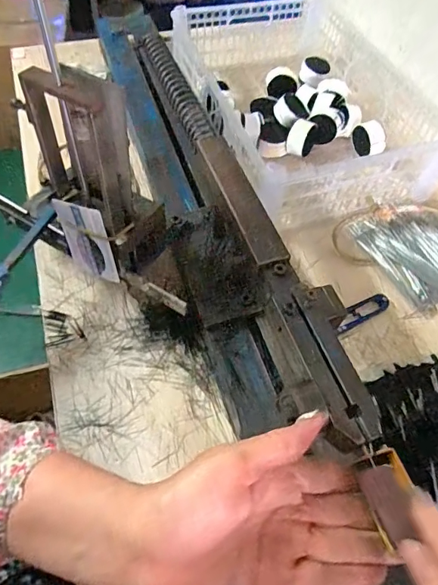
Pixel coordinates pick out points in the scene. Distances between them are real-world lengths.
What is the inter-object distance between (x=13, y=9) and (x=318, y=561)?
1721 mm

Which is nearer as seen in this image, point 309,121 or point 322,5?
point 309,121

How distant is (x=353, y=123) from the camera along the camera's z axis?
0.648 meters

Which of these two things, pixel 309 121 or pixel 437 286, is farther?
pixel 309 121

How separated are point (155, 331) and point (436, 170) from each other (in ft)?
1.395

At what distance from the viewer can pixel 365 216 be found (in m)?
0.554

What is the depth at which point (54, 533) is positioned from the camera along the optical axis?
267 millimetres

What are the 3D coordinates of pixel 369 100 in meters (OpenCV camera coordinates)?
(0.233, -0.298, 0.667)

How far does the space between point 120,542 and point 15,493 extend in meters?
0.078

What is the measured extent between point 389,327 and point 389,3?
49.6 centimetres

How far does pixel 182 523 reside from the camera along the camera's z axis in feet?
0.791

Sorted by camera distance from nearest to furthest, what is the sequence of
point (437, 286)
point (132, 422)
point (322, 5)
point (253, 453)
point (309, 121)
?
point (253, 453) < point (132, 422) < point (437, 286) < point (309, 121) < point (322, 5)

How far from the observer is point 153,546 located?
243 millimetres

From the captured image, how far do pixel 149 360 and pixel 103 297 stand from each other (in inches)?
3.78

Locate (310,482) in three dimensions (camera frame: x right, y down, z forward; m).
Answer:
(0.054, 0.112, 0.276)

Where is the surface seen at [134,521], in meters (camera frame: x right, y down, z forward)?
(-0.045, 0.122, 0.250)

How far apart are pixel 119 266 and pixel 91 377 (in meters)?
0.121

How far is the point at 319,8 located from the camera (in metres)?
0.730

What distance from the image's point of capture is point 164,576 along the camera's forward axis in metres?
0.244

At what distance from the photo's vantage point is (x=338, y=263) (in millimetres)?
560

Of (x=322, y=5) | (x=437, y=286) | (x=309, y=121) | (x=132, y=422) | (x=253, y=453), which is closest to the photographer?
(x=253, y=453)

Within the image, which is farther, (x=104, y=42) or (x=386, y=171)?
(x=104, y=42)

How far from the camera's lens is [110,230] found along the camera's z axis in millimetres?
387
